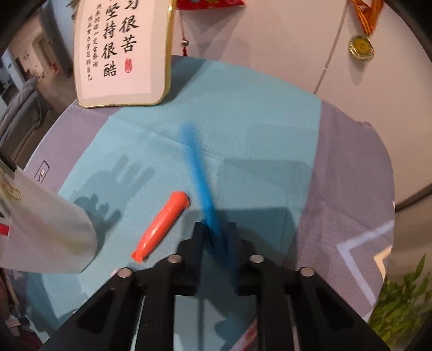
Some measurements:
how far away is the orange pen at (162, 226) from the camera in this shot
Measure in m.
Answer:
0.119 m
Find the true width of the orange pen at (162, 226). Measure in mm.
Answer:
15 mm
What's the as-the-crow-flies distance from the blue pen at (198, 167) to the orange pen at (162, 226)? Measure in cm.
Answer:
6.1 cm
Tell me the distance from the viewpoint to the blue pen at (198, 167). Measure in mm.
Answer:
149 mm
